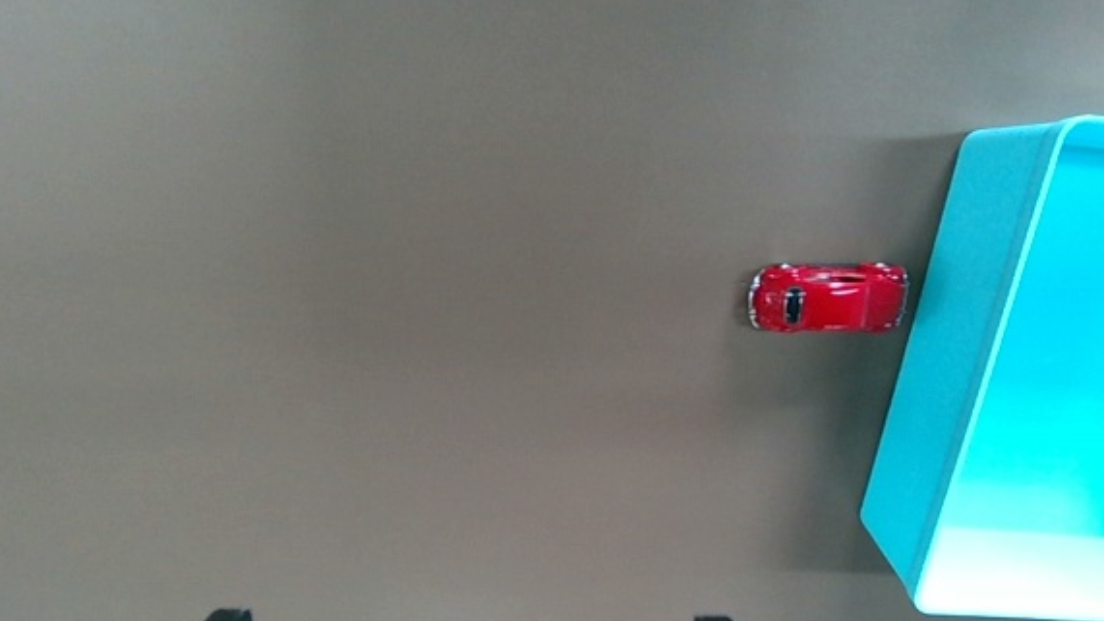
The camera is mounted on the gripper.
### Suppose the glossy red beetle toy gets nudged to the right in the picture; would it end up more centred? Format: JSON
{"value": "no"}

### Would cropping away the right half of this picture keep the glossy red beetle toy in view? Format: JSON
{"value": "no"}

